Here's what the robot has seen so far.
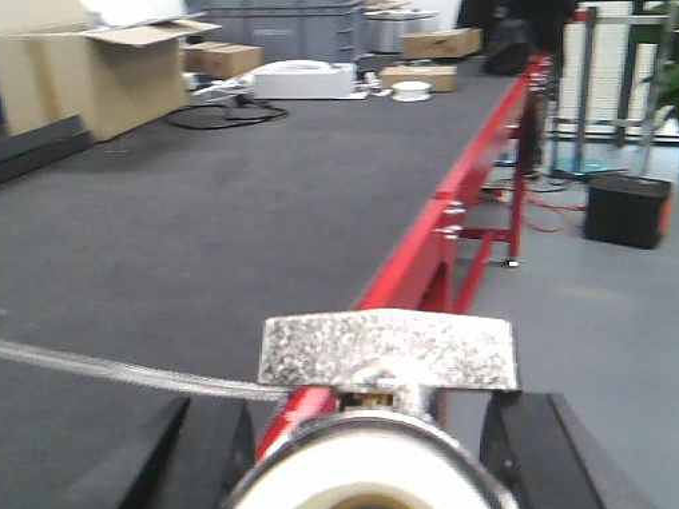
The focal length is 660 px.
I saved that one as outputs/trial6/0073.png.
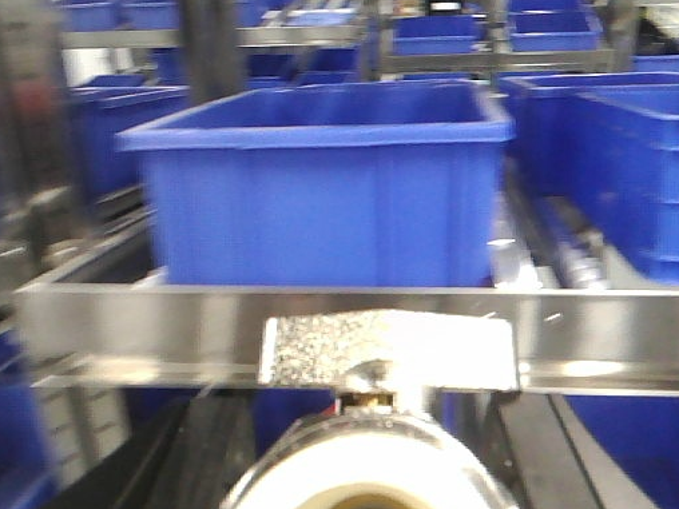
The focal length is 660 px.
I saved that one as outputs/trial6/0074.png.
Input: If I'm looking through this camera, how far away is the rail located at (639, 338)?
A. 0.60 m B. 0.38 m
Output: A
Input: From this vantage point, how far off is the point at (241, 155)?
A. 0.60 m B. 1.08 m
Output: A
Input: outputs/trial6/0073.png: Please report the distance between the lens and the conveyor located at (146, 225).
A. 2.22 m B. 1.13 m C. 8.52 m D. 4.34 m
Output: B
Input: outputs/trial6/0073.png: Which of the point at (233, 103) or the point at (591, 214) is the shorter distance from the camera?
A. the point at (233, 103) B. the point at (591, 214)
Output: A
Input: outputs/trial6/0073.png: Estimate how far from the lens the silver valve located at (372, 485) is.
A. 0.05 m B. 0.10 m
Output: B
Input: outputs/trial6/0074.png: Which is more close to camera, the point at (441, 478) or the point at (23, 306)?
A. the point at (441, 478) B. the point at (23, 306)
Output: A
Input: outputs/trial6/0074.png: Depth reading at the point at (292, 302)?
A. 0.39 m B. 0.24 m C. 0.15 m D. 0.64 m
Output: D
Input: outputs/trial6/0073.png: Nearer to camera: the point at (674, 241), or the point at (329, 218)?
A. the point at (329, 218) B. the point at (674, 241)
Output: A
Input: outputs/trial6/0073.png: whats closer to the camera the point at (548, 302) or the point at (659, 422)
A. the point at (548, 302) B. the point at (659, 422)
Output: B
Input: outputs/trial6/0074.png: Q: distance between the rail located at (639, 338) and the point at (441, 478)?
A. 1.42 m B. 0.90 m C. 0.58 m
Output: C
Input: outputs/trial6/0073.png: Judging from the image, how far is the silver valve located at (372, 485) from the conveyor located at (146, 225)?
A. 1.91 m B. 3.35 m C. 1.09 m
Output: C
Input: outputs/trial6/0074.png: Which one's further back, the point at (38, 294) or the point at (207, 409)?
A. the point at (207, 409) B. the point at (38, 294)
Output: B
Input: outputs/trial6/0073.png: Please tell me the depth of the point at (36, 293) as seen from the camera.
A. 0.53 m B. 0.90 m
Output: B
